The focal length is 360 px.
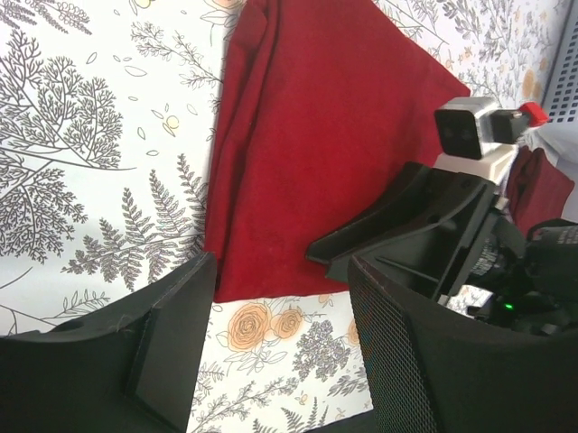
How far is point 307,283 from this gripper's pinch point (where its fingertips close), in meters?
0.13

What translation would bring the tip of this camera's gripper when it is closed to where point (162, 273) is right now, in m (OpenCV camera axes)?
(-0.072, 0.015, 0.069)

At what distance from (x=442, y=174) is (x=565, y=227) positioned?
10.1 cm

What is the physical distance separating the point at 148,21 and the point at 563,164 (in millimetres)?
781

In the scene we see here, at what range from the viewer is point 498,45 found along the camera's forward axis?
424 millimetres

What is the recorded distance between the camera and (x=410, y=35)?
1.044 ft

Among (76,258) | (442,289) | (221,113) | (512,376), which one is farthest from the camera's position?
(442,289)

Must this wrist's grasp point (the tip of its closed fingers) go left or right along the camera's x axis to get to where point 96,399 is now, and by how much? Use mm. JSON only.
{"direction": "left", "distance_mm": 31}

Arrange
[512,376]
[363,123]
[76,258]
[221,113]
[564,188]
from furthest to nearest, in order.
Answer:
[564,188]
[363,123]
[221,113]
[76,258]
[512,376]

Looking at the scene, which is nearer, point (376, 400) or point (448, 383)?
point (448, 383)

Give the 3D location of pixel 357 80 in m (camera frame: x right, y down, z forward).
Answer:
(0.057, -0.105, 0.266)

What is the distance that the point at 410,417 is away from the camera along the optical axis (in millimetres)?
76

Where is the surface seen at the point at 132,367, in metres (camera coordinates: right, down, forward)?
(-0.030, 0.030, 0.072)

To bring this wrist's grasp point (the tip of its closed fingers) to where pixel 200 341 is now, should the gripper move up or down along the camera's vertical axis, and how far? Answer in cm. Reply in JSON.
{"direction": "down", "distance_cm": 2.6}

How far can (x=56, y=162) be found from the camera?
172 mm

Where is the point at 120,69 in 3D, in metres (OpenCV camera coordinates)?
(-0.083, -0.077, 0.180)

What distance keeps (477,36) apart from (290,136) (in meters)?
0.30

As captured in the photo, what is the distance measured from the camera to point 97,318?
80mm

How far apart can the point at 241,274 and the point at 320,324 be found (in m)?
0.12

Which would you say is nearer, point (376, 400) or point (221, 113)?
point (376, 400)

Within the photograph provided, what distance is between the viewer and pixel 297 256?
0.853 feet

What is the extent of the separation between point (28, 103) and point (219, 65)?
103 mm

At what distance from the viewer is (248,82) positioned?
21.6 centimetres

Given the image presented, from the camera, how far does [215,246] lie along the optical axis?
0.22m

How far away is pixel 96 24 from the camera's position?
17.0 centimetres

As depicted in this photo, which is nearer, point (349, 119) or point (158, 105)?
point (158, 105)

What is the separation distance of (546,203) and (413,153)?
0.42m
